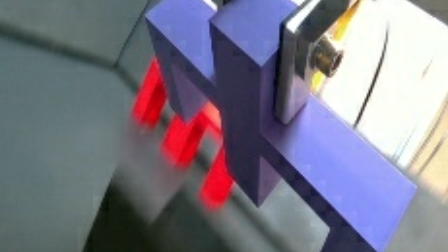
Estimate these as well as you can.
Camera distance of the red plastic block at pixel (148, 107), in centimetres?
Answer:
Looking through the camera, the red plastic block at pixel (148, 107) is about 40.4 centimetres away.
